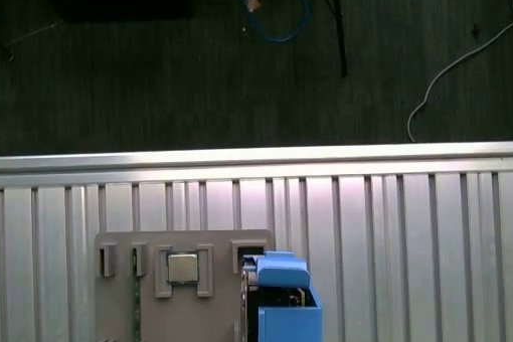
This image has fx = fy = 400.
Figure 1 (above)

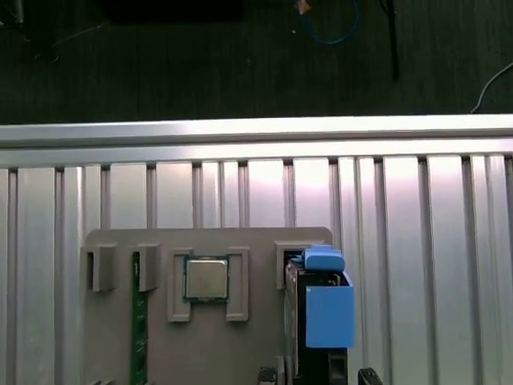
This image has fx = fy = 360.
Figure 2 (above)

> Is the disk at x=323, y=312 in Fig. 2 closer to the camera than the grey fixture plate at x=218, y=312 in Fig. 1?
Yes.
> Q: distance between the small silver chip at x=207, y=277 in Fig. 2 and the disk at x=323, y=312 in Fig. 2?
0.158 meters.
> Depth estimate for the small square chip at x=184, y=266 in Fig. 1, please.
0.446 meters.
